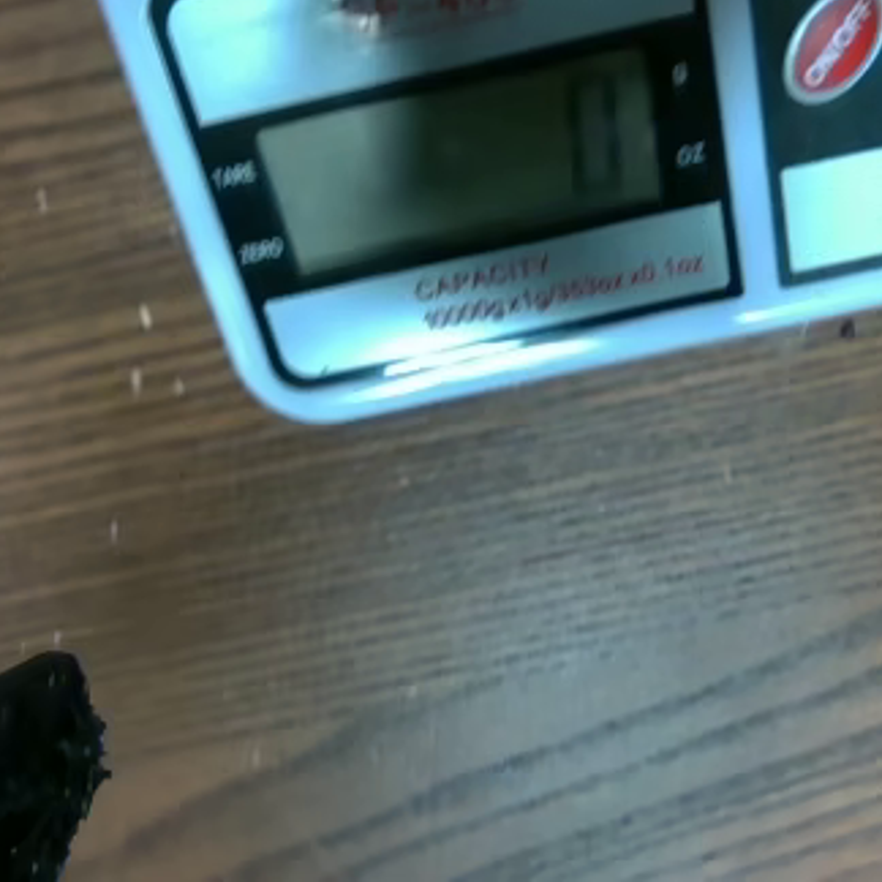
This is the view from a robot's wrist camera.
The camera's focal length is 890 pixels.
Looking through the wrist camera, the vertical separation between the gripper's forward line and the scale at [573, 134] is 2.0 inches up.
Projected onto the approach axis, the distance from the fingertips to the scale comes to 1.9 inches.
